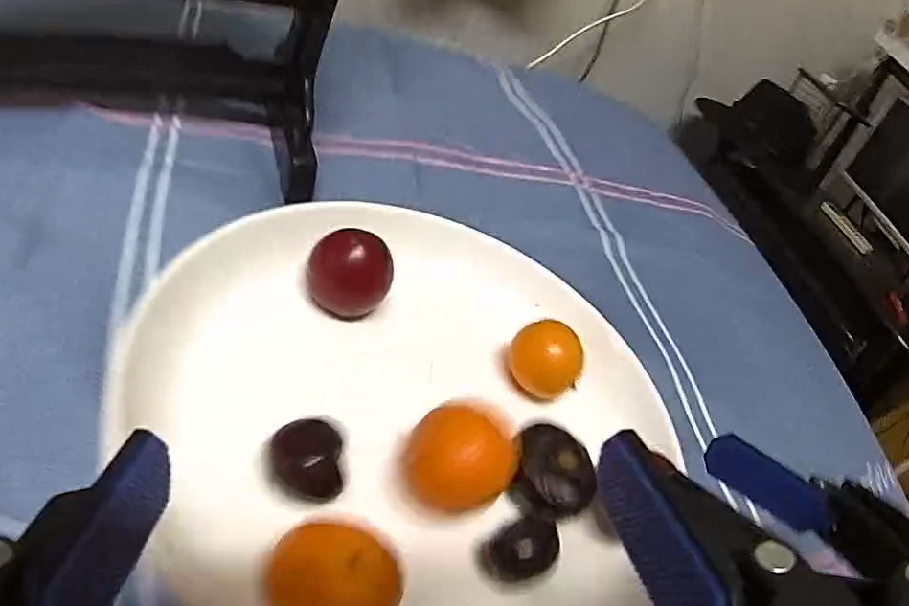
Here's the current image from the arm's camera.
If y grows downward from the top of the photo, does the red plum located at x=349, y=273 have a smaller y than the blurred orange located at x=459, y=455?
Yes.

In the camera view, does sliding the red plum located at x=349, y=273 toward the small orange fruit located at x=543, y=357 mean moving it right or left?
Right.

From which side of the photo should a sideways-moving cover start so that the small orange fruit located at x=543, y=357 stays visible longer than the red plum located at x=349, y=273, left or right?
Left.

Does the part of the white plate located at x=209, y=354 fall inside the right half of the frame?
No.

